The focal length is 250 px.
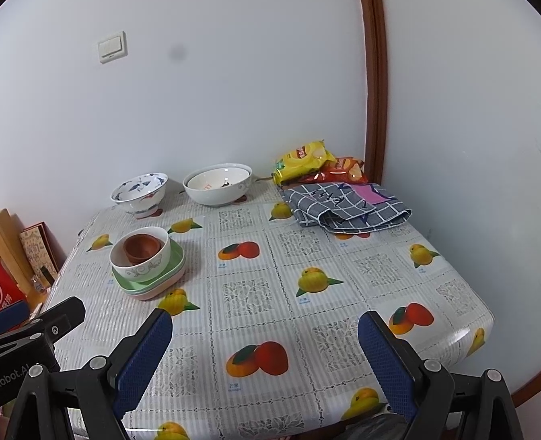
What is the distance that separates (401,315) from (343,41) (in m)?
0.784

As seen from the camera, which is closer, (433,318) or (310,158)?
(433,318)

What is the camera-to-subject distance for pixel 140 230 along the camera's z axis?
0.449m

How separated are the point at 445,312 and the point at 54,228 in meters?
1.204

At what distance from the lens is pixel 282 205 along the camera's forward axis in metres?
0.626

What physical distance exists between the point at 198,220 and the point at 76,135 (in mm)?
531

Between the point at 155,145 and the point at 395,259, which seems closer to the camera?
the point at 395,259

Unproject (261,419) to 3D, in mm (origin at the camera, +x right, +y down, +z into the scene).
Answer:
(-9, 229, 219)

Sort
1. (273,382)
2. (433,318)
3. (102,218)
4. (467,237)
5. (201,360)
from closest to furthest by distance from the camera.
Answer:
(273,382), (201,360), (433,318), (467,237), (102,218)

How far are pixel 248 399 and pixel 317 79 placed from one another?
2.671 ft

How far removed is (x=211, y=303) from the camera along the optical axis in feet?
1.244

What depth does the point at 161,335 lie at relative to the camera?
0.096 metres

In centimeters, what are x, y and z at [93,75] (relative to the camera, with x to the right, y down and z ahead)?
(-52.3, -45.7, 51.0)

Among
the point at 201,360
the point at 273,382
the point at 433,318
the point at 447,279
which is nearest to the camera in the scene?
the point at 273,382

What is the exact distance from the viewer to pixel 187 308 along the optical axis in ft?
1.216

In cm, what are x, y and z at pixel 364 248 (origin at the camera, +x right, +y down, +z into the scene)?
(18.9, 5.4, 47.4)

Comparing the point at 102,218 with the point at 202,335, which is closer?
the point at 202,335

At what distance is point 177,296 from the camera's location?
0.391 meters

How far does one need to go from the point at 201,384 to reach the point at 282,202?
0.479 metres

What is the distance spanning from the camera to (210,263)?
460 mm

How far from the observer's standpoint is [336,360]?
28.2cm

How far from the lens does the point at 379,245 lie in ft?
1.567

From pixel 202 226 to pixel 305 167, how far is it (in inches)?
12.64
